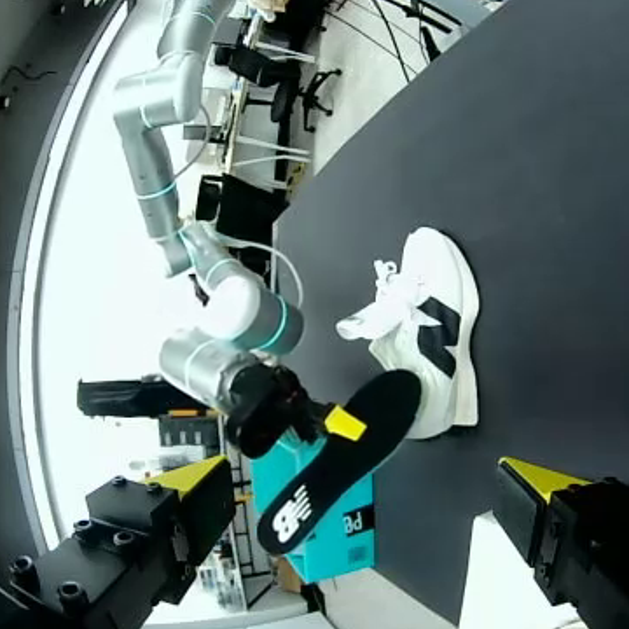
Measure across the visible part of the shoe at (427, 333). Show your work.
True size ≈ 24.6 cm
Opposite edges: (378, 261), (478, 408)
Apparent size = sqrt((478 - 378)^2 + (408 - 261)^2) = 178 px
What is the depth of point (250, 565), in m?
3.26
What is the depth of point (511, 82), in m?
0.40
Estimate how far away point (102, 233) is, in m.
2.79
